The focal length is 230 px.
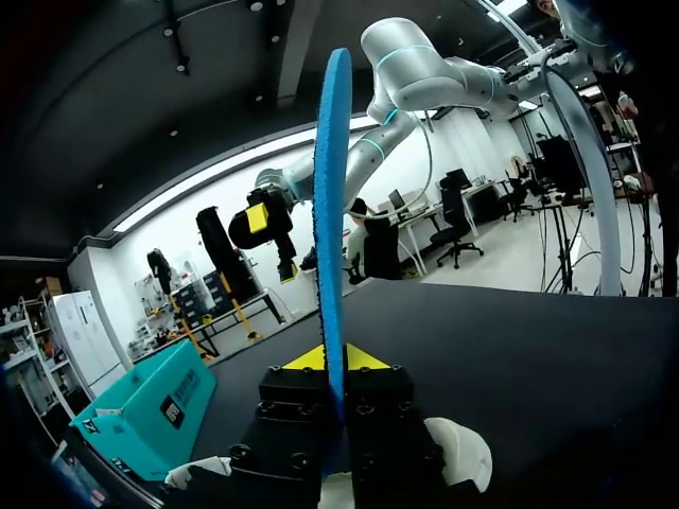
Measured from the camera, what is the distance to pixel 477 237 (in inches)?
128.74

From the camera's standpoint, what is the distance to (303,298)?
308.2 centimetres

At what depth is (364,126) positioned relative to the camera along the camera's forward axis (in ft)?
10.914

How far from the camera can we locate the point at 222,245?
2.043 meters

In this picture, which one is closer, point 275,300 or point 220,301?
point 220,301

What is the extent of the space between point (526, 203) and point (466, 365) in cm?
500.6

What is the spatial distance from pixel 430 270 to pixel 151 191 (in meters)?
4.144

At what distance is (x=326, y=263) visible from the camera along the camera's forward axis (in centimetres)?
7.6

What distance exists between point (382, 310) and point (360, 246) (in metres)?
1.610

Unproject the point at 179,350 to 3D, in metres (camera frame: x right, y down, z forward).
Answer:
(-0.403, 0.231, 0.435)

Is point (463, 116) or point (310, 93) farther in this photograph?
point (463, 116)

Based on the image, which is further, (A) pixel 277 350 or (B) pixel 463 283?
(B) pixel 463 283

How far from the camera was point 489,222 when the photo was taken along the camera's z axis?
3723 millimetres

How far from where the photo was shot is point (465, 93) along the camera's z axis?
28.0 centimetres

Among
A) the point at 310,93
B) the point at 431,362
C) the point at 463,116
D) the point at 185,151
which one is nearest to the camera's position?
the point at 431,362

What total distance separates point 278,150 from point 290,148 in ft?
0.700

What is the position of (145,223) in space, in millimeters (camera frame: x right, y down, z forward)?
(-2959, -572, 2486)

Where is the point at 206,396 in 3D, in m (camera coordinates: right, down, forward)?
(-0.338, 0.351, 0.427)

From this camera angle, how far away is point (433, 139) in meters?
3.896

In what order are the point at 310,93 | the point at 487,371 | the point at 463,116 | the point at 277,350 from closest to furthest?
the point at 487,371, the point at 277,350, the point at 310,93, the point at 463,116

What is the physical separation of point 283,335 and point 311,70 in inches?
136.98

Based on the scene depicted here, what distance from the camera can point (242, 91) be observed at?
2.243 m

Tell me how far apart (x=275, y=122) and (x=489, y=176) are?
425.4 cm
